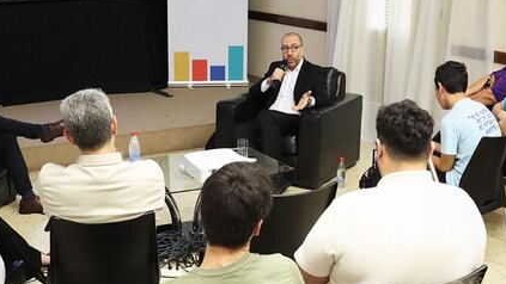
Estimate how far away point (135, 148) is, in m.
4.555
